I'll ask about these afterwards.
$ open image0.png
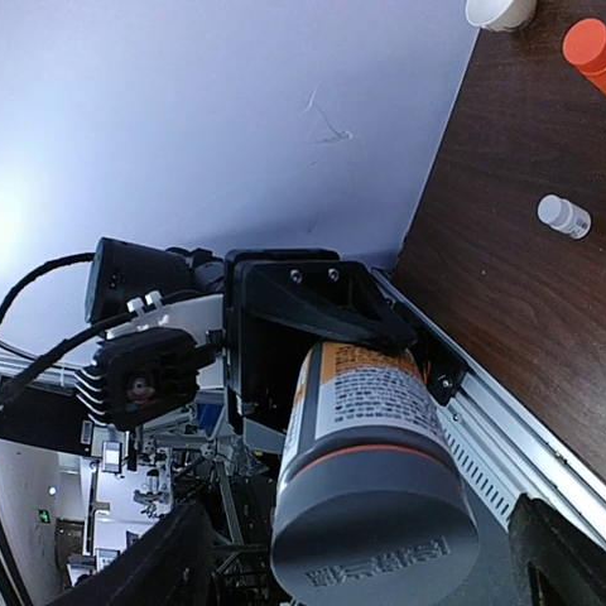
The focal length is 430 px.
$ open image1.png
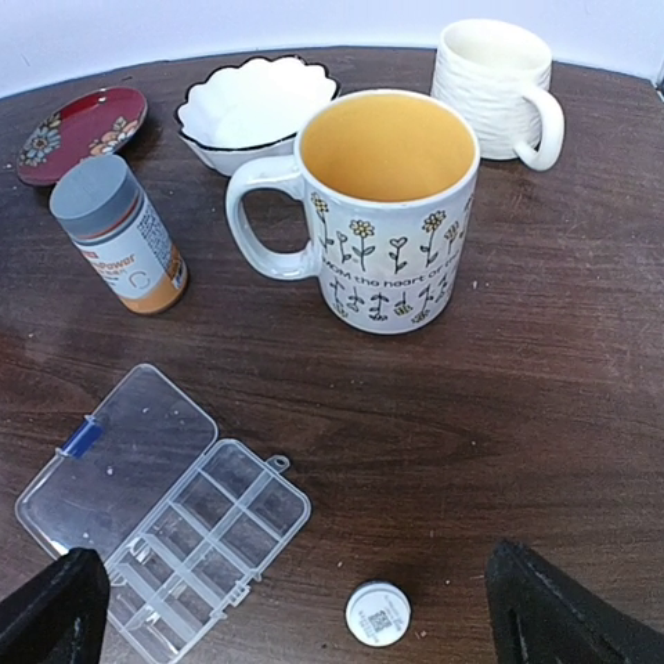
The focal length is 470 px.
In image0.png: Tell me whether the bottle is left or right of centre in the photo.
right

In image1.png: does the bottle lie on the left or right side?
left

